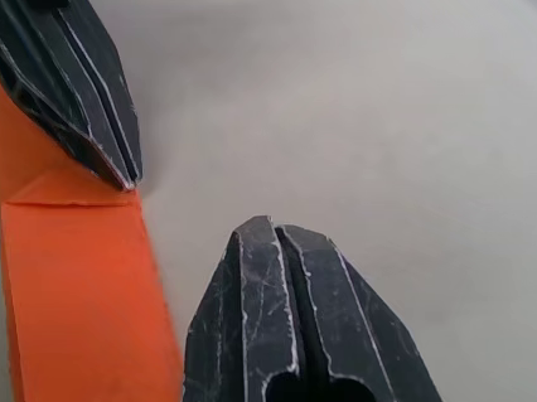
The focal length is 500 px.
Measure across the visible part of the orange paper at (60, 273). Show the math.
Physical size ≈ 3.7 cm
Edges: (3, 278), (154, 265)
Size in the image = √((154 − 3)² + (278 − 265)²) = 152 px
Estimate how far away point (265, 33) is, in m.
0.195
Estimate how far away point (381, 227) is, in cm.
15.2
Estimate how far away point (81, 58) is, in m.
0.136
